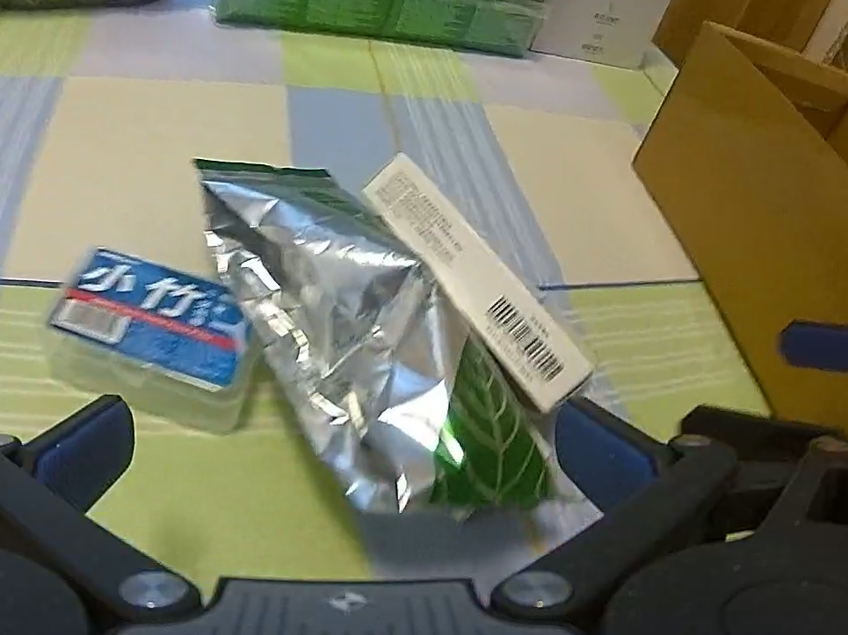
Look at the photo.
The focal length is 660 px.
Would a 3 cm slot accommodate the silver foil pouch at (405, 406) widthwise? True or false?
False
